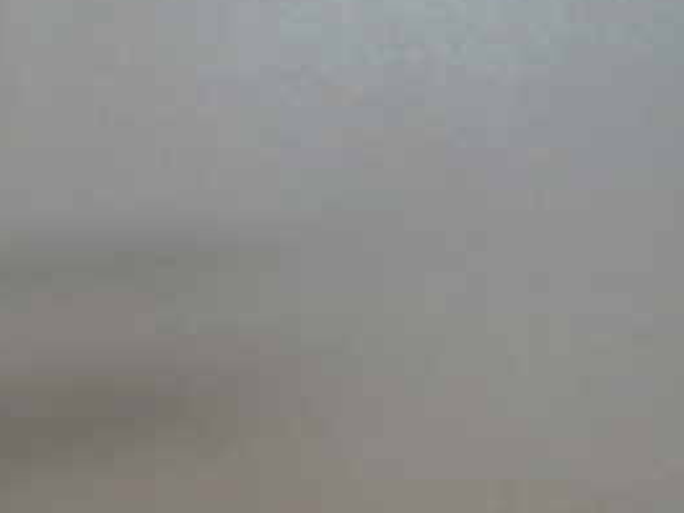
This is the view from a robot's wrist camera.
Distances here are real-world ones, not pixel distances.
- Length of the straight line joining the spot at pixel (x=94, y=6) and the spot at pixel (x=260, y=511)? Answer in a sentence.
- The Euclidean distance from the spot at pixel (x=94, y=6) to the spot at pixel (x=260, y=511) measures 13.5 in.
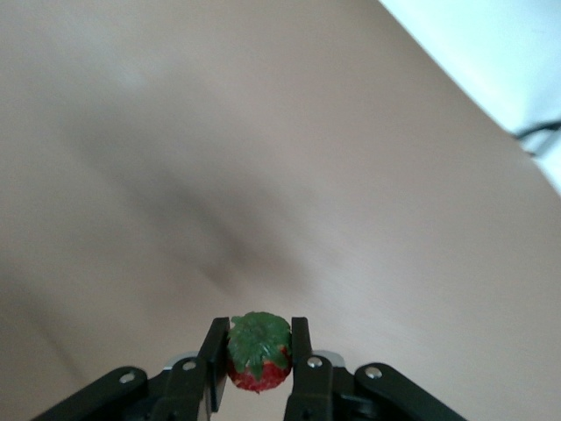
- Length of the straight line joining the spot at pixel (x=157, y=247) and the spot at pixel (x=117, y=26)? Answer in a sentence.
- The Euclidean distance from the spot at pixel (x=157, y=247) to the spot at pixel (x=117, y=26) measures 6.5 in.
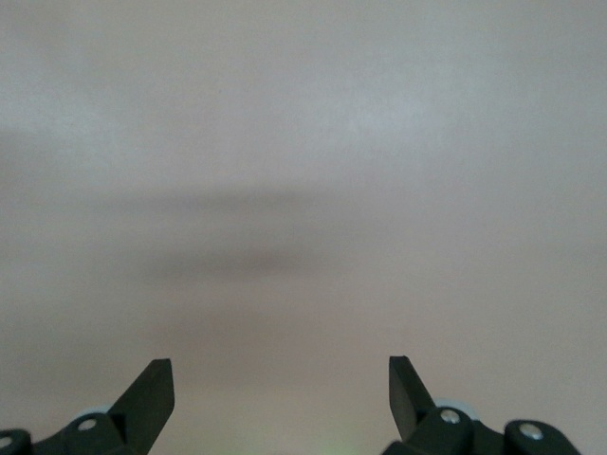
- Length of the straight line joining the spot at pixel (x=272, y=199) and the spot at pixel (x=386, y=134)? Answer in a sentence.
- The Euclidean distance from the spot at pixel (x=272, y=199) to the spot at pixel (x=386, y=134) measures 7.8 in.
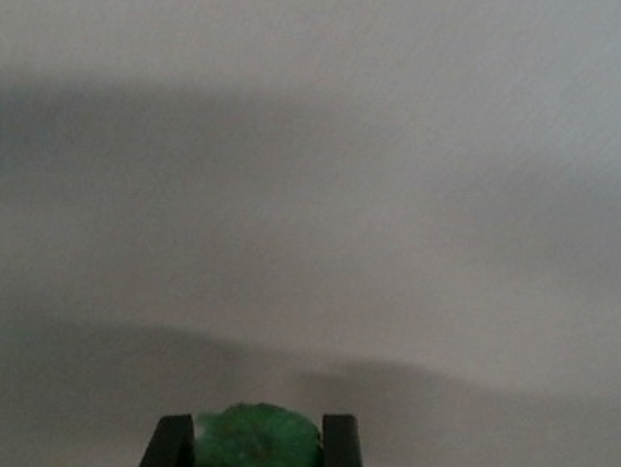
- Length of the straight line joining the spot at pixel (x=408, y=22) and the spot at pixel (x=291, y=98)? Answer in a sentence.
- The Euclidean distance from the spot at pixel (x=408, y=22) to the spot at pixel (x=291, y=98) measures 1.4 in.
